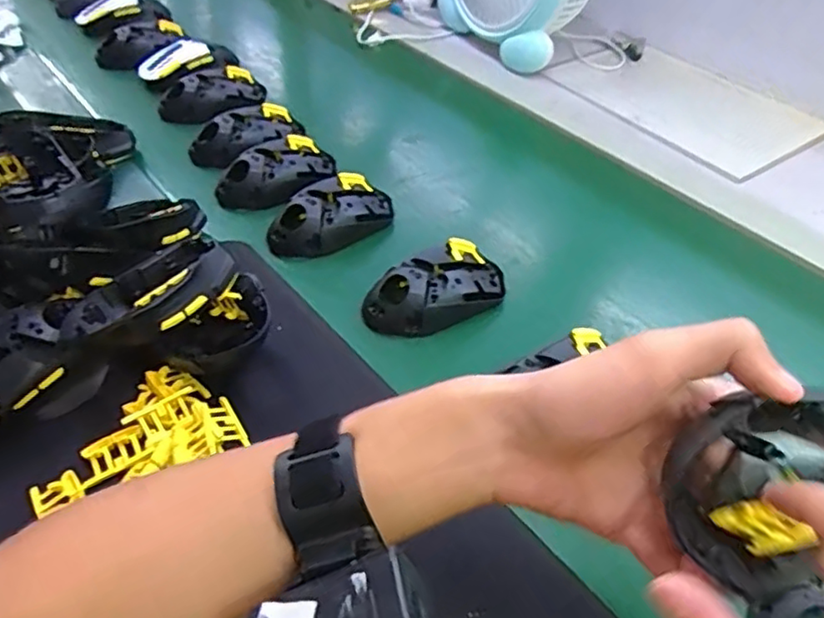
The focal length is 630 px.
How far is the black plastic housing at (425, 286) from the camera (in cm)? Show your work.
Edges: (367, 326), (494, 263)
Real size ≈ 11.3 cm
Size in pixels = sqrt((494 - 367)^2 + (326 - 263)^2) = 142 px
Distance from the camera = focal length * real size / size in pixels = 630 * 11.3 / 142 = 50.1 cm
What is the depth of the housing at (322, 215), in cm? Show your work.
Edges: (269, 249), (386, 194)
Real size ≈ 11.6 cm
Size in pixels = sqrt((386 - 269)^2 + (249 - 194)^2) = 129 px
Distance from the camera = focal length * real size / size in pixels = 630 * 11.6 / 129 = 56.7 cm
